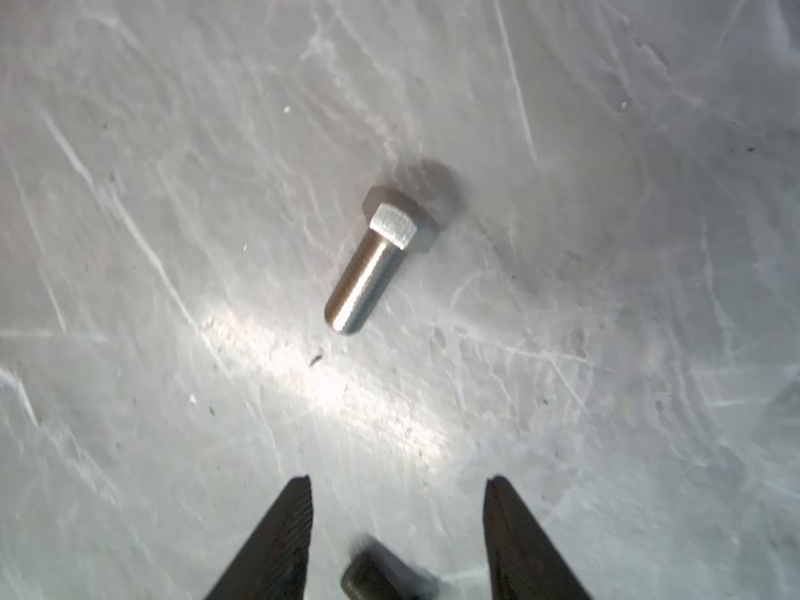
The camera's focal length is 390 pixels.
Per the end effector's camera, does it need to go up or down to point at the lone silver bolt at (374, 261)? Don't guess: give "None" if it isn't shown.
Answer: up
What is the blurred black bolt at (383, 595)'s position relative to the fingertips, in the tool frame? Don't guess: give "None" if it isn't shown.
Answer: left 0.5 cm, then down 10.6 cm, then forward 3.2 cm
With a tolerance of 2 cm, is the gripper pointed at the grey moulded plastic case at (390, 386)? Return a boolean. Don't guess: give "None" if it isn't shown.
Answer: None
